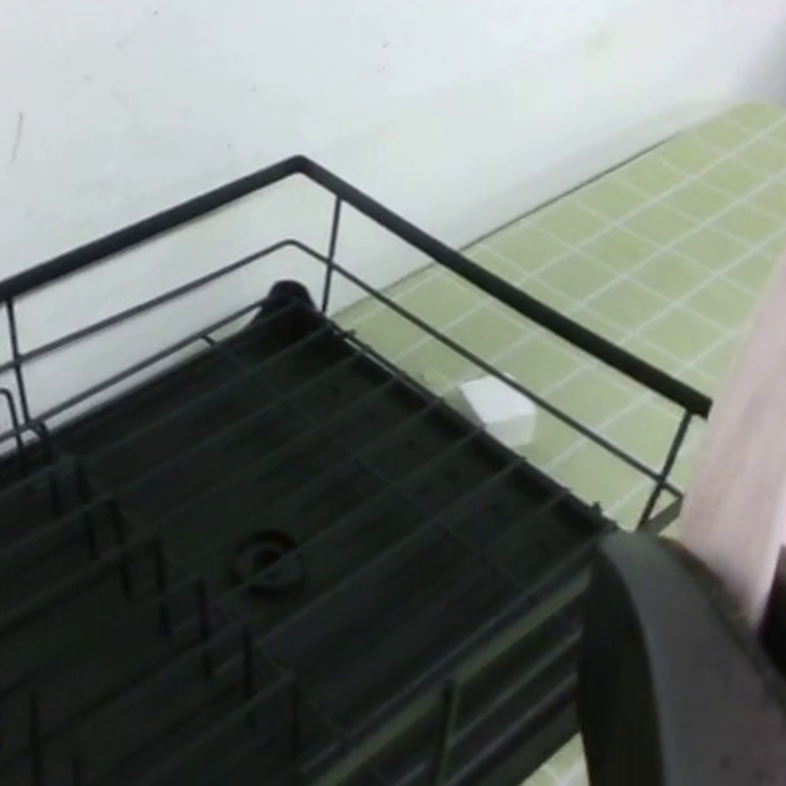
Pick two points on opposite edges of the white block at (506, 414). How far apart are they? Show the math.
Real span ≈ 4.8 cm
Edge pixels: (463, 385), (534, 433)
Span in pixels = √((534 - 463)² + (433 - 385)²) = 86 px
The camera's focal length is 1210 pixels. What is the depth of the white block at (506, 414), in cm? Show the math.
Depth = focal length × real span / span in pixels = 1210 × 4.8 / 86 = 67.5 cm
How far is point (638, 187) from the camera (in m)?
0.920
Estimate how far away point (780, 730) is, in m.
0.078
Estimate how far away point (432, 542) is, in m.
0.627
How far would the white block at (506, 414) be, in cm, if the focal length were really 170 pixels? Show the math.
Depth = focal length × real span / span in pixels = 170 × 4.8 / 86 = 9.5 cm
